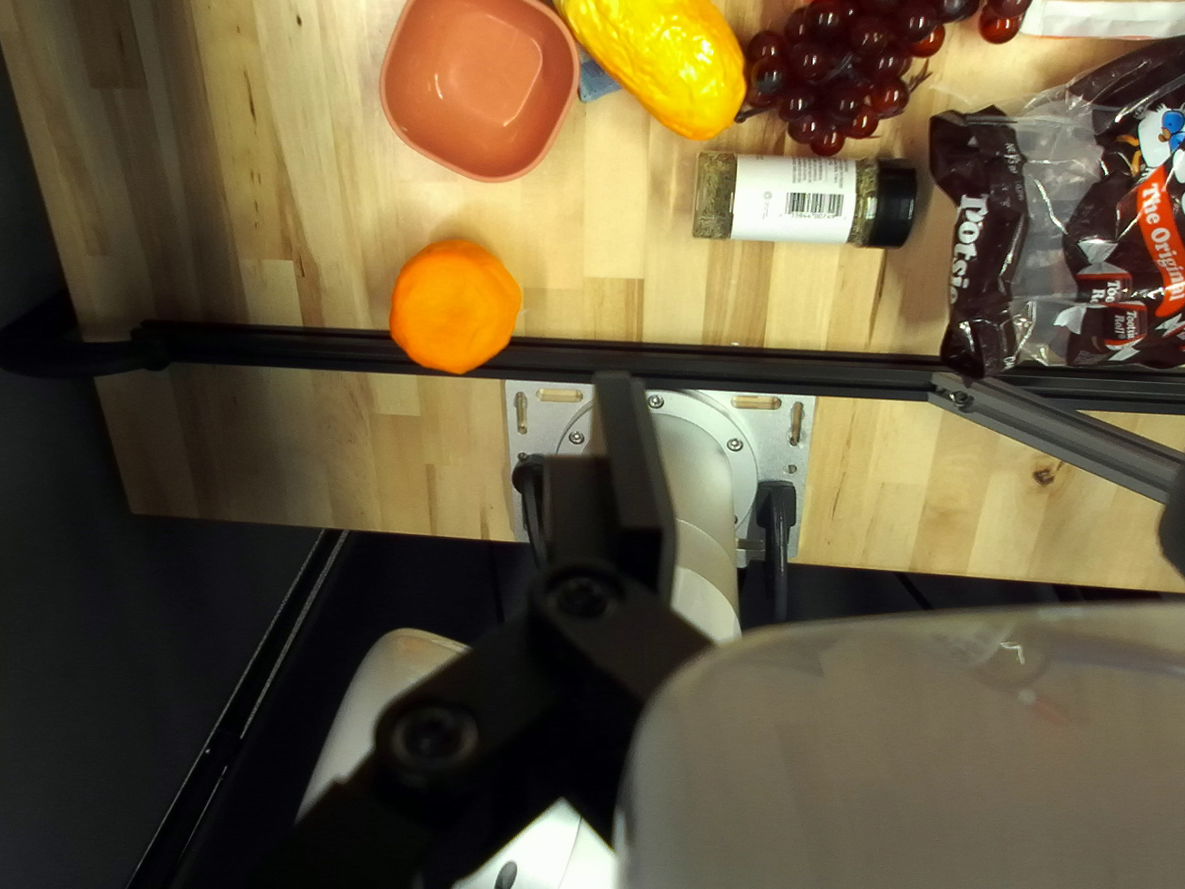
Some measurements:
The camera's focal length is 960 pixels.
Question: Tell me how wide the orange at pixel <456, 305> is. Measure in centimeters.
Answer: Roughly 7 centimeters.

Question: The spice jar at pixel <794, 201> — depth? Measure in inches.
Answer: Roughly 19 inches from the viewpoint.

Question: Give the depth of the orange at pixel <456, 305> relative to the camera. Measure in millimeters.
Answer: It's about 519 millimeters away.

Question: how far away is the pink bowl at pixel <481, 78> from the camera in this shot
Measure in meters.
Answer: Close to 0.50 meters.

